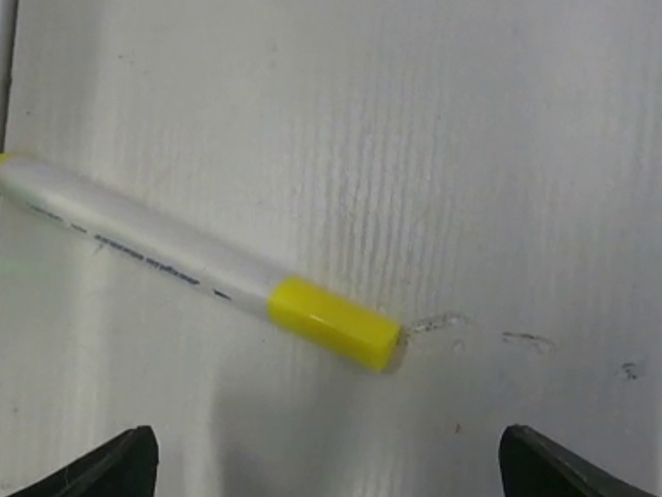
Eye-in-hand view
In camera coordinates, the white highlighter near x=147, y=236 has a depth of 17.8 centimeters.
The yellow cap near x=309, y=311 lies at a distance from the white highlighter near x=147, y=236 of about 5.0 centimeters.
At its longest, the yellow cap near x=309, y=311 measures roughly 3.2 centimeters.
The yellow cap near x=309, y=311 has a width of 1.2 centimeters.
